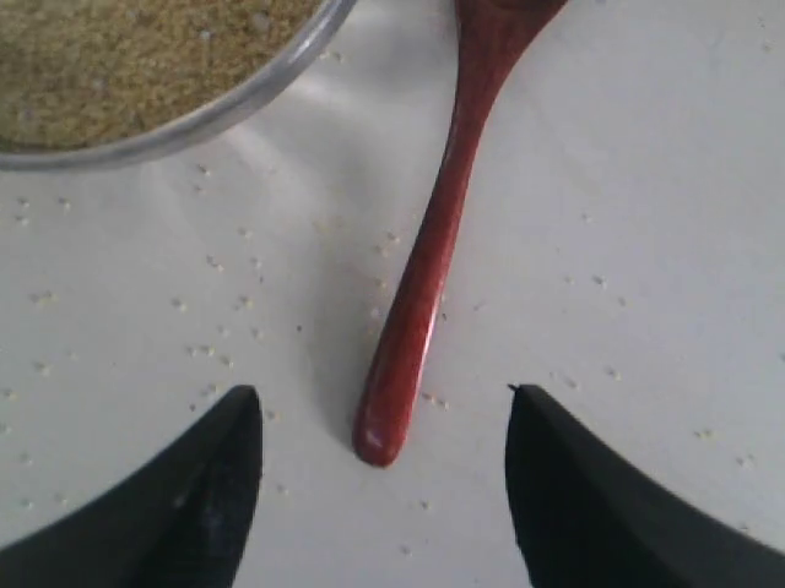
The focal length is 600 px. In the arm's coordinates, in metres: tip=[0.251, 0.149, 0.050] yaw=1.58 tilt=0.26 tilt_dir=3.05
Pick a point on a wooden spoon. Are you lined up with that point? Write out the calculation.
Wooden spoon: at (432, 245)
Where the gripper would land: (379, 359)
Offset right in the picture ≈ 0.015 m
Offset up in the picture ≈ 0.033 m
Picture right, in the arm's axes = (cos(yaw), sin(yaw)) = (cos(1.58), sin(1.58)) = (-0.009, 1.000)
Picture up, in the arm's axes = (-sin(yaw), cos(yaw)) = (-1.000, -0.009)
Move = offset right × picture right + offset up × picture up = 0.015 × (-0.009, 1.000) + 0.033 × (-1.000, -0.009) = (-0.033, 0.015) m
New position = tip + move = (0.251, 0.149) + (-0.033, 0.015) = (0.218, 0.164) m
Length of the move = √((-0.033)² + 0.015²) = 0.036 m
Lined up (within 0.02 m)? 0.036 ≥ 0.02, so no
